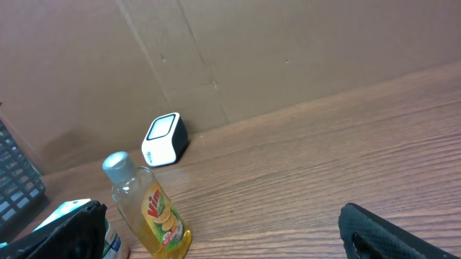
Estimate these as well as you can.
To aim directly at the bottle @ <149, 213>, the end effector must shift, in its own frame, down.
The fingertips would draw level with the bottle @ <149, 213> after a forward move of 0.141 m.
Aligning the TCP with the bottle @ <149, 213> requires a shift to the left.
